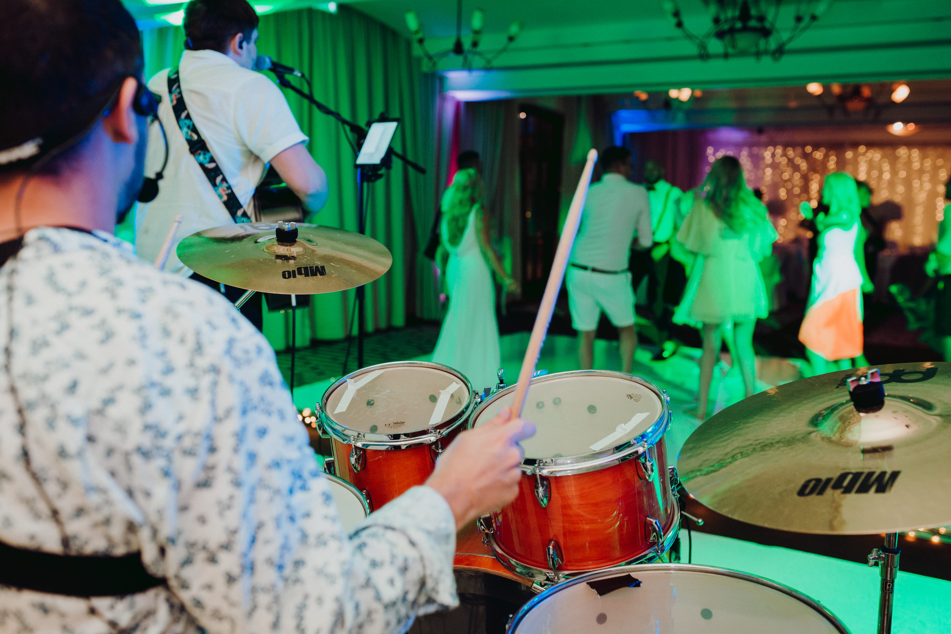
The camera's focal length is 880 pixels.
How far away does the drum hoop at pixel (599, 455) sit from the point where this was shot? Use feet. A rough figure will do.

Around 5 ft.

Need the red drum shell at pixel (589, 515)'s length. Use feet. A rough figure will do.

Probably 1 ft.

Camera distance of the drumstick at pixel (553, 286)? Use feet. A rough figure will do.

I'd estimate 3 ft.

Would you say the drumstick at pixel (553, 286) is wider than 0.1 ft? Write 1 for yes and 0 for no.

0

